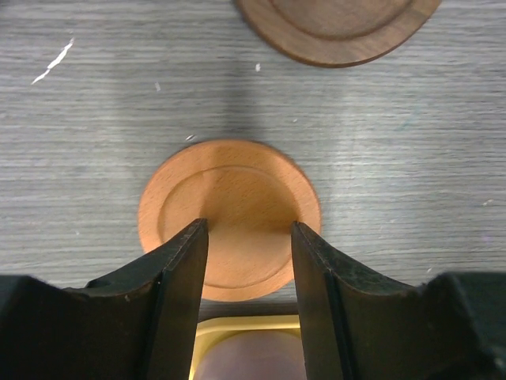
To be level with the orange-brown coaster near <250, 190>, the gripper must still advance 0.4 in.
